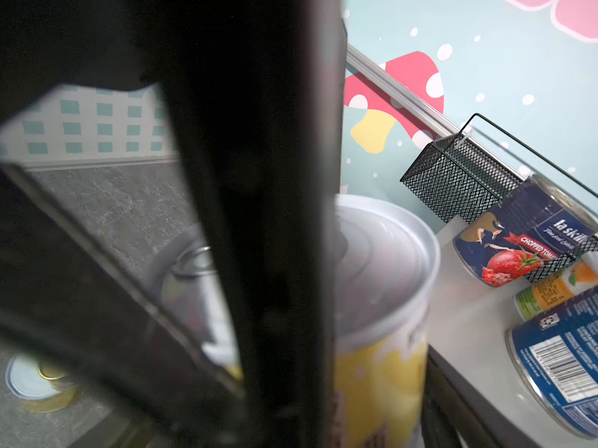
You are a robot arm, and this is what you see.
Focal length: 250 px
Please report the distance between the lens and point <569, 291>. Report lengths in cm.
24.7 cm

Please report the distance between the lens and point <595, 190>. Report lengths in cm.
41.1 cm

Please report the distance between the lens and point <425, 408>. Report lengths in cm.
8.4 cm

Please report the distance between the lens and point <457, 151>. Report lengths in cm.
49.9 cm

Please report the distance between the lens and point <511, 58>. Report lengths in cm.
44.5 cm

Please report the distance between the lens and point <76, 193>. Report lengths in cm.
51.7 cm

